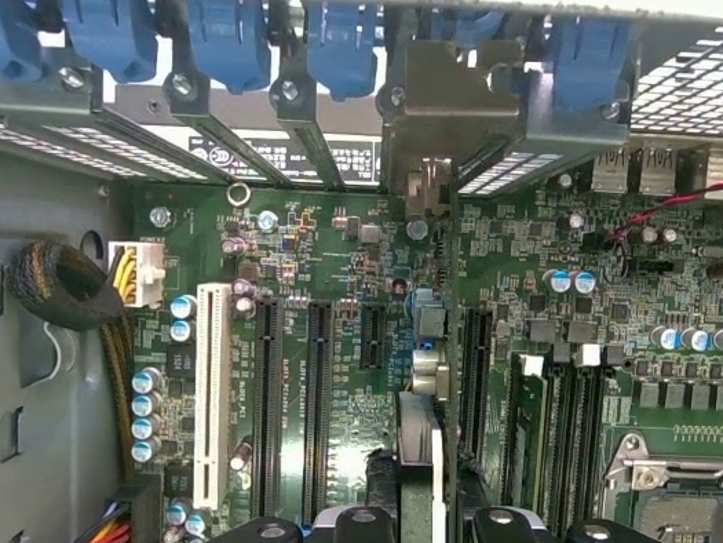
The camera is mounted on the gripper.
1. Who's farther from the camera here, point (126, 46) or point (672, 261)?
point (672, 261)
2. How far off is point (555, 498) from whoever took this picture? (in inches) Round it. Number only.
8
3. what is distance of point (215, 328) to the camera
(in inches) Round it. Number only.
8
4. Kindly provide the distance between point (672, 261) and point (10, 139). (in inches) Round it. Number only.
9
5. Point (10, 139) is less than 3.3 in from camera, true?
no
